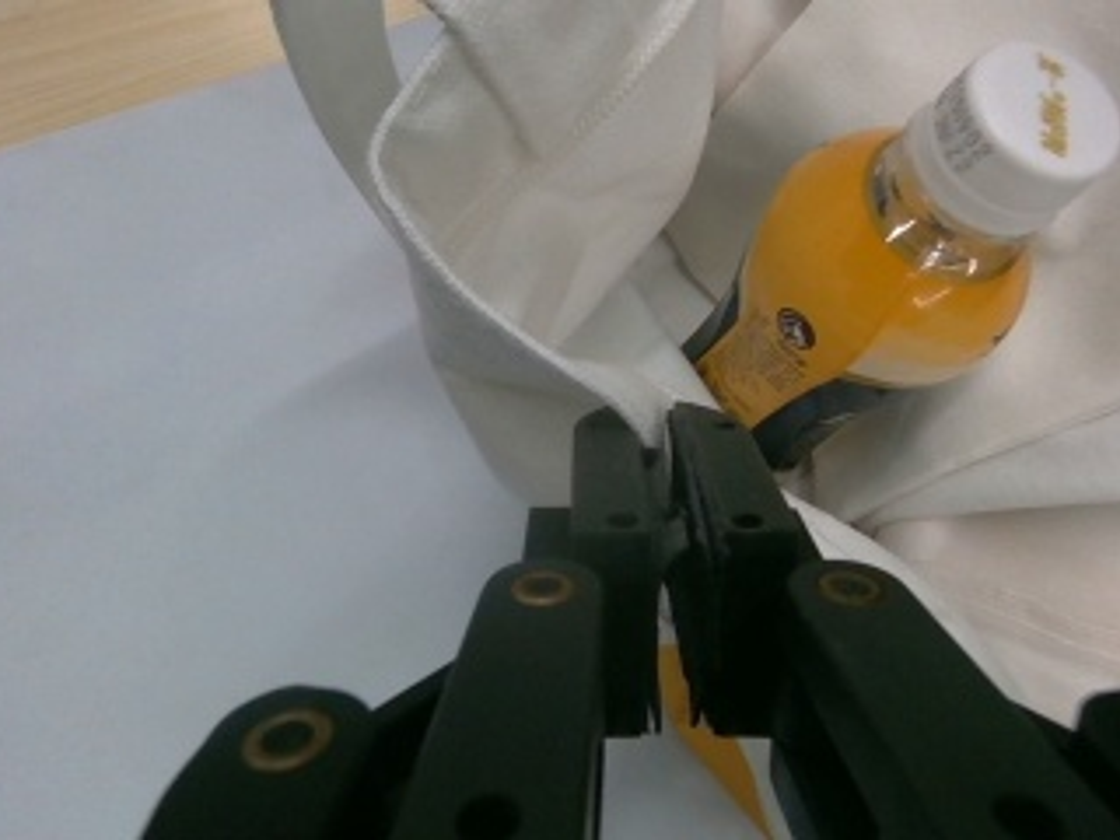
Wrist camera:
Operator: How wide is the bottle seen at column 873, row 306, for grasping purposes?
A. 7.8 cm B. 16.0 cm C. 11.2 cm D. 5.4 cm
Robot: D
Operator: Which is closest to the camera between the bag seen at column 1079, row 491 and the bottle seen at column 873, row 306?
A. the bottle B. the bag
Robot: A
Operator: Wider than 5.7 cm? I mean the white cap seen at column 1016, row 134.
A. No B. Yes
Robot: A
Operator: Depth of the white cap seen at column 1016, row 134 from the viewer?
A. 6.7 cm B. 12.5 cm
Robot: B
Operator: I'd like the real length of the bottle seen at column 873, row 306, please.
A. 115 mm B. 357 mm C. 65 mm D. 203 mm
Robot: A
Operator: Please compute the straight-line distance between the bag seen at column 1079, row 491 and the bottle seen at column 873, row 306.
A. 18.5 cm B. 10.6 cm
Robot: B
